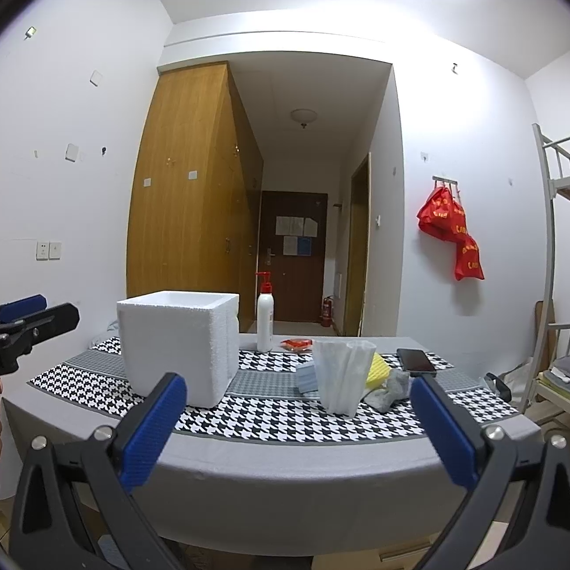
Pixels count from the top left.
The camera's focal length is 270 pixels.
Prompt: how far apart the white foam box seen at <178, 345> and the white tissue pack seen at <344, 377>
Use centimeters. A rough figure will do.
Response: 25

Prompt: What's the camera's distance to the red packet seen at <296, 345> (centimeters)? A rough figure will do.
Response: 68

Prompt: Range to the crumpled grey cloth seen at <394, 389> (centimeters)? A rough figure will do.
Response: 40

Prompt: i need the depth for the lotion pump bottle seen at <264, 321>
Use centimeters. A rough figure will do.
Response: 66

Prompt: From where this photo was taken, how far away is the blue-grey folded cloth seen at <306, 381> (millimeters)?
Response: 458

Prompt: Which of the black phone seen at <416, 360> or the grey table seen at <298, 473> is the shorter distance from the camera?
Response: grey table

